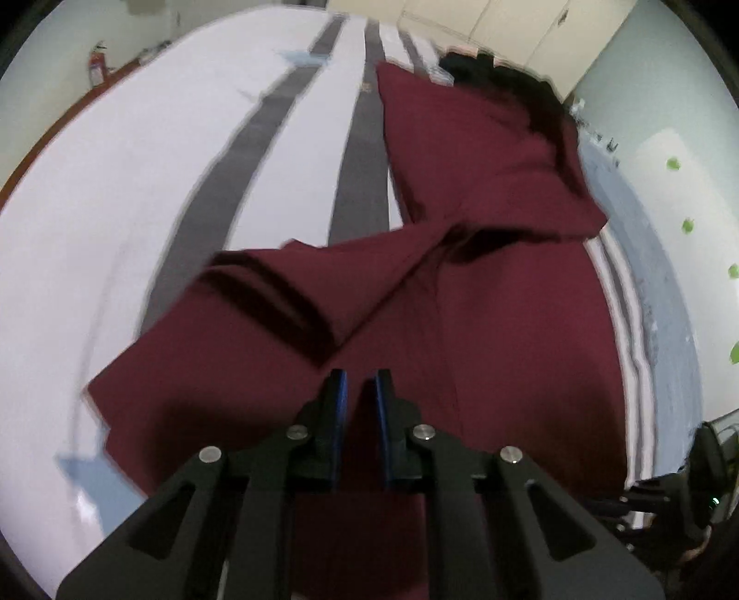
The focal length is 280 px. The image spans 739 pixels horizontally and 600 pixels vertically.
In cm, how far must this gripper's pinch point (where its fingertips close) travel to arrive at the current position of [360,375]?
1.4

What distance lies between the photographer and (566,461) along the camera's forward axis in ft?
0.506

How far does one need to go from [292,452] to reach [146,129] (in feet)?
1.104

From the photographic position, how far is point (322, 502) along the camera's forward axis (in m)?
0.111

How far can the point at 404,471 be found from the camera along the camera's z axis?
0.067 metres

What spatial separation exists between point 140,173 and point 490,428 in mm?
335

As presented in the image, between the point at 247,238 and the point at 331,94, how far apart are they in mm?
247

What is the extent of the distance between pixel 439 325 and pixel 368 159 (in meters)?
0.165

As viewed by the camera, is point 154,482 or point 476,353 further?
point 476,353

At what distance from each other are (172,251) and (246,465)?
151 mm

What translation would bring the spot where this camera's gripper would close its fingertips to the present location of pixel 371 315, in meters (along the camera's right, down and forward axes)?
(0.005, -0.027, 0.031)

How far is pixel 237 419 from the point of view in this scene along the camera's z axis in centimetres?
11.9

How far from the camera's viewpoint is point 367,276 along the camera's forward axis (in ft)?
0.468

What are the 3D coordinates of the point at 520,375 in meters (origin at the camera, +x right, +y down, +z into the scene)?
(0.112, 0.052, 0.176)

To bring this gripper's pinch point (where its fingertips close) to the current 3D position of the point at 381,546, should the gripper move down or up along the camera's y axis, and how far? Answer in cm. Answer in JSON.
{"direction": "down", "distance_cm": 8.8}

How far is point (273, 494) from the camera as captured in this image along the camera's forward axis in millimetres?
53

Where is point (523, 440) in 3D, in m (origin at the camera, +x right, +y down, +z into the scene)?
(0.109, 0.093, 0.155)

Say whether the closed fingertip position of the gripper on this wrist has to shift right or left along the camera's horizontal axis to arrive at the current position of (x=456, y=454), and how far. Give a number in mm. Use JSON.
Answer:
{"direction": "right", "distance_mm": 26}

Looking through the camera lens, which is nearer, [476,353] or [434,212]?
[476,353]

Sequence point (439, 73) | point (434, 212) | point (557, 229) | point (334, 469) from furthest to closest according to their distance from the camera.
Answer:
point (439, 73)
point (557, 229)
point (434, 212)
point (334, 469)

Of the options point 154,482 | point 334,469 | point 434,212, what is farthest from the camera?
point 434,212

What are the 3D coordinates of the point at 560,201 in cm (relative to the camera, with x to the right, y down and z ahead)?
(27.0, -13.8, 30.4)

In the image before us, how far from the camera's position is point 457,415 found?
15.0 cm

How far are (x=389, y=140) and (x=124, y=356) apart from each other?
28.8 cm

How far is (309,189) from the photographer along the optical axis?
0.672ft

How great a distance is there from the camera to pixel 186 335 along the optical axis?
131 mm

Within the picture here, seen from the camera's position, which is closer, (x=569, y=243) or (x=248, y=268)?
(x=248, y=268)
